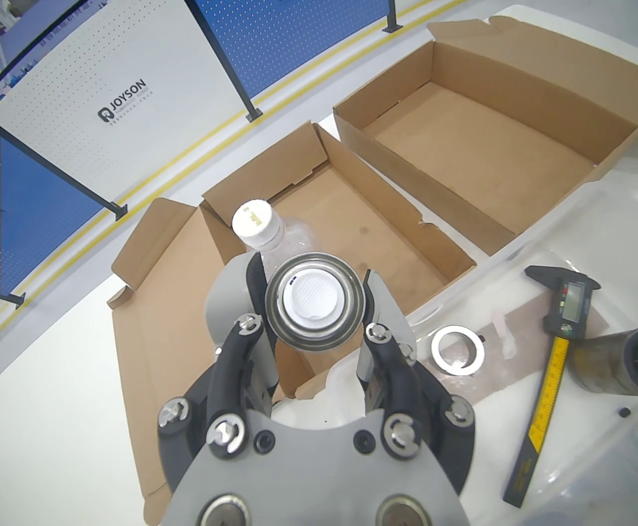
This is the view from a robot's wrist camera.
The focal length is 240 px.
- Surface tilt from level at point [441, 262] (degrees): 84
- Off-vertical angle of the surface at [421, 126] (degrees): 89
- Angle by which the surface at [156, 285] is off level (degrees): 15
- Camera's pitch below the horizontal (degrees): 61
